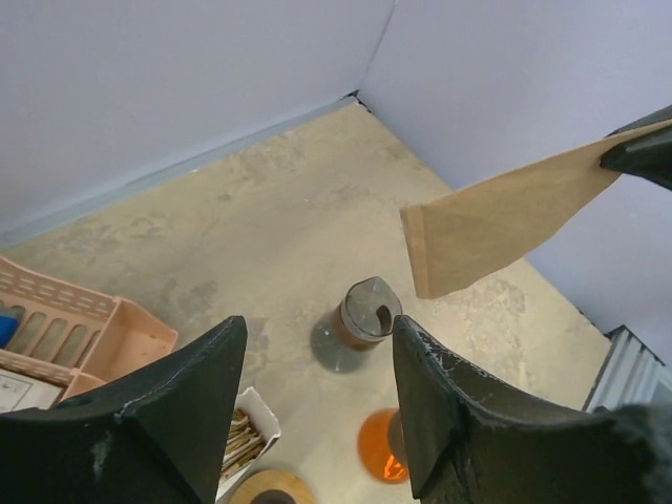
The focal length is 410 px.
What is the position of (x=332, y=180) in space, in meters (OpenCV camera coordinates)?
(-0.016, -0.137, 0.744)

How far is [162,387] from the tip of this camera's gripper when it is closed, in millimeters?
73

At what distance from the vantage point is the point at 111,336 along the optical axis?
1.442ft

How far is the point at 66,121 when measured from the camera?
0.478 m

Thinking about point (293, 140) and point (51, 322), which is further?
point (293, 140)

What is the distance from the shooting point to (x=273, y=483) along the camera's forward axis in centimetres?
44.4

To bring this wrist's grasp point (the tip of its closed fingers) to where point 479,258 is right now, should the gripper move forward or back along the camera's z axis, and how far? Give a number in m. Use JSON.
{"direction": "forward", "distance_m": 0.043}

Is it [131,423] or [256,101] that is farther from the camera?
[256,101]

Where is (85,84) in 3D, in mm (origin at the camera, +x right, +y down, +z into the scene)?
(-293, -196, 462)

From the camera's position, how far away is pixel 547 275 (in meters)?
0.836

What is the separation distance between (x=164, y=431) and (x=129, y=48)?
525 millimetres

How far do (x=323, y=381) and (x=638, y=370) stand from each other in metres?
0.602

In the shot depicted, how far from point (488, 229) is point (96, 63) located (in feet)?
1.586

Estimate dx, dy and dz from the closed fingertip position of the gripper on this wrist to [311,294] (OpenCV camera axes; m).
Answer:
(-0.036, 0.033, 0.461)

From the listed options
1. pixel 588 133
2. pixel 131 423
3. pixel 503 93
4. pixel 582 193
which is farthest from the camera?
pixel 503 93

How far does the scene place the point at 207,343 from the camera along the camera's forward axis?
0.110 m

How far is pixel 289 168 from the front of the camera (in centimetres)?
72.4

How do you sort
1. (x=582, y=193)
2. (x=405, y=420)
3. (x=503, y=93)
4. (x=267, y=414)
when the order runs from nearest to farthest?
(x=405, y=420) → (x=582, y=193) → (x=267, y=414) → (x=503, y=93)

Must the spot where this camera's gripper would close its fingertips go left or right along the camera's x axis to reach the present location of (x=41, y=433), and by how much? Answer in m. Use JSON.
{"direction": "left", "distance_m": 0.025}

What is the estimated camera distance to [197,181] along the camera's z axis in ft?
2.125

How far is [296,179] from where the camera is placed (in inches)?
28.20

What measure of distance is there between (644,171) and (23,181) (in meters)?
0.614

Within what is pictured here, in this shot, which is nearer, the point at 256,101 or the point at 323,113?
the point at 256,101

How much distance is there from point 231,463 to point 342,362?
0.231 metres

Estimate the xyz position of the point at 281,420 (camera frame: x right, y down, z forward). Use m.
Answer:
(-0.074, 0.204, 0.504)

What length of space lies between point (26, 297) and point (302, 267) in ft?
1.140

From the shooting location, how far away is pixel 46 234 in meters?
0.528
